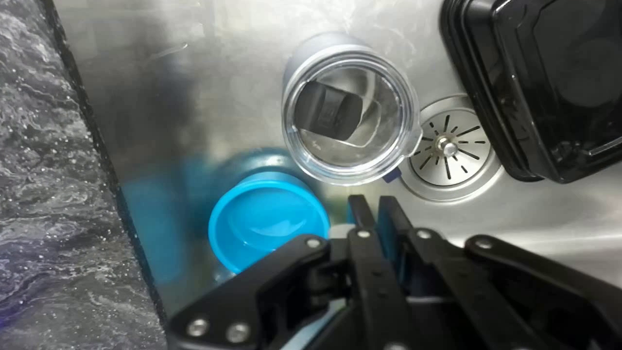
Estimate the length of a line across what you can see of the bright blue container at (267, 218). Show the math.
Real size ≈ 11.5 cm
Opposite edges: (208, 238), (314, 196)
Size in the image = √((314 - 208)² + (238 - 196)²) = 114 px
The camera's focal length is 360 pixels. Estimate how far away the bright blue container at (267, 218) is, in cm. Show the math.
Depth = focal length × real size / size in the image = 360 × 11.5 / 114 = 36.3 cm
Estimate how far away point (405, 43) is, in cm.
31.9
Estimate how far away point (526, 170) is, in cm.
35.8
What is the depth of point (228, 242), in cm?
37.9
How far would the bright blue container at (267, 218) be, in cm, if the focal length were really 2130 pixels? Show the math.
Depth = focal length × real size / size in the image = 2130 × 11.5 / 114 = 214.9 cm
